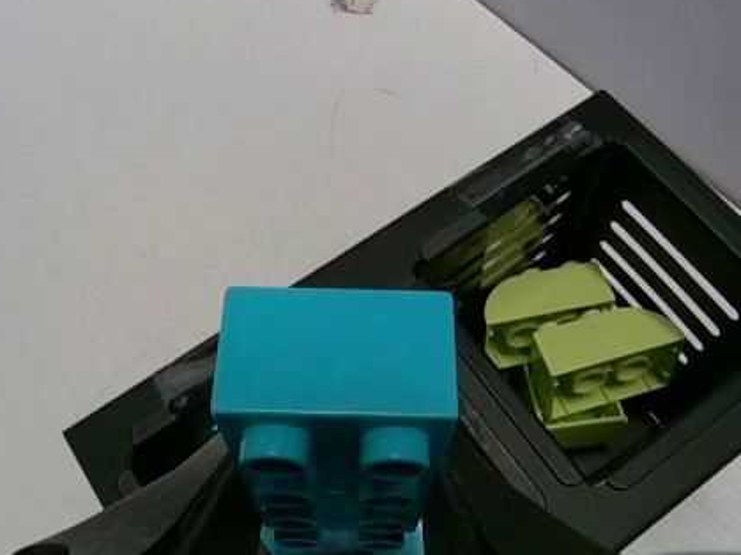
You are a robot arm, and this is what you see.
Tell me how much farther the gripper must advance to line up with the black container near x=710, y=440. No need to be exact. Around 1 centimetre forward.
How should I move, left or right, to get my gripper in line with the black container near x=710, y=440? Should be right.
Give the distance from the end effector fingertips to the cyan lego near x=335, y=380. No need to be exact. It's 6 centimetres.
